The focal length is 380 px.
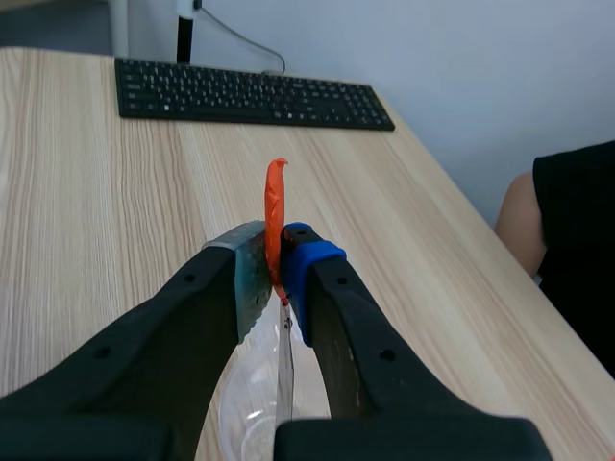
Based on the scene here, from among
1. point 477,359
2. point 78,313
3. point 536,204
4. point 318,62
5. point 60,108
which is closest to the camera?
point 78,313

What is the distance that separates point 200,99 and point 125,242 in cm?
24.6

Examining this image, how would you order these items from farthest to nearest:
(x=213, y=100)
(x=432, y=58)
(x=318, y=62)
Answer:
(x=318, y=62)
(x=432, y=58)
(x=213, y=100)

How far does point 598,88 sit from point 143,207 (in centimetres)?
71.6

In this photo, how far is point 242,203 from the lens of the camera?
1.381ft

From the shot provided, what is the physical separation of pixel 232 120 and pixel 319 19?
0.323m

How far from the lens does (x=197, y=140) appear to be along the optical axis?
0.467 meters

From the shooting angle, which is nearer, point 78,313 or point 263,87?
point 78,313

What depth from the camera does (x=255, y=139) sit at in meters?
0.503

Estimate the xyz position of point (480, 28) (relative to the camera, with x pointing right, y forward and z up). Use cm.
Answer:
(27.7, 61.5, 33.2)

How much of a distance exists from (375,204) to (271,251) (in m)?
0.384

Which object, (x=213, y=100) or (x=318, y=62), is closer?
(x=213, y=100)

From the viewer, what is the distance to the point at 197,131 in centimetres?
47.9

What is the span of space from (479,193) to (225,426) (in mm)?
701

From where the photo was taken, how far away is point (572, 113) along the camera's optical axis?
64.7cm

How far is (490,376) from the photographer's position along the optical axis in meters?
0.367

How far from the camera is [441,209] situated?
1.726ft

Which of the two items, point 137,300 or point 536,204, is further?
point 536,204

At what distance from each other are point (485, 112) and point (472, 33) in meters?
0.142

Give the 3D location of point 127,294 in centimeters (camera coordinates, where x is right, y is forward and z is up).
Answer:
(-15.6, 31.3, -5.5)

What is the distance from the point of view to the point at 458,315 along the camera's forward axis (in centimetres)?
40.8

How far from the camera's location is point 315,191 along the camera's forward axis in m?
0.471

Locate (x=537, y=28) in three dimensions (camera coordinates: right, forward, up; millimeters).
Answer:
(358, 592, 320)
